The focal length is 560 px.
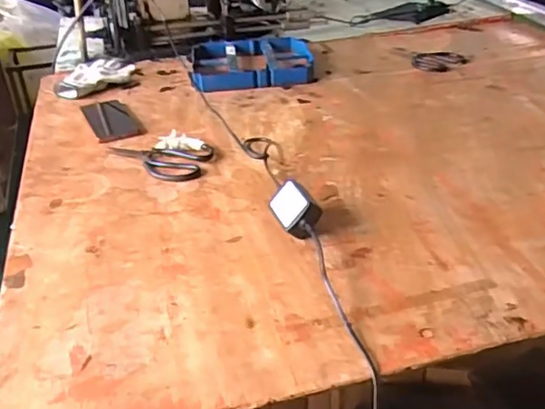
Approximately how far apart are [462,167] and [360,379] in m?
0.441

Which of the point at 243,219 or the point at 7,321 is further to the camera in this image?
the point at 243,219

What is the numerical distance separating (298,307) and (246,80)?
2.194 ft

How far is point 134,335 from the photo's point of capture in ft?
1.888

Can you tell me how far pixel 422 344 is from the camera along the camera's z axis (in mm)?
552

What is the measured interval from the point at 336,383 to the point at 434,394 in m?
0.294

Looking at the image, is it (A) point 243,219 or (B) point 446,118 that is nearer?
(A) point 243,219

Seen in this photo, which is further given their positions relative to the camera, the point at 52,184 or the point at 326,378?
the point at 52,184

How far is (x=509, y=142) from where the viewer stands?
0.913m

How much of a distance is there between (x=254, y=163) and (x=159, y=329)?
36.0 cm

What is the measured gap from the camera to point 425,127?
967 mm

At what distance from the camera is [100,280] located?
65.5cm

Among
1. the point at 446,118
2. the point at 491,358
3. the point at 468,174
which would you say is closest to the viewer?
the point at 491,358

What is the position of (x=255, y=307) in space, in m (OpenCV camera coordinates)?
(-0.018, 0.109, 0.598)

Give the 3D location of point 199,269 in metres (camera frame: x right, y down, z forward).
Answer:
(-0.085, 0.075, 0.653)

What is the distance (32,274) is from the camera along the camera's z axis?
2.188 feet

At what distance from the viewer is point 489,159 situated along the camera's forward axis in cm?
86.1

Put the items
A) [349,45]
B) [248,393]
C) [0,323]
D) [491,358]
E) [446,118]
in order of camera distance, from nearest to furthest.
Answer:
[248,393] < [0,323] < [491,358] < [446,118] < [349,45]

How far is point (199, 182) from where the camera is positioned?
2.727 feet

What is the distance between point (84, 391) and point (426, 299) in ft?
1.167

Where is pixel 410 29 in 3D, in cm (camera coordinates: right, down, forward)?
(36.7, -46.6, 149.9)

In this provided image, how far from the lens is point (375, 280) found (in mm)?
631

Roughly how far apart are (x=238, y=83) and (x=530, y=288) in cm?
72.8
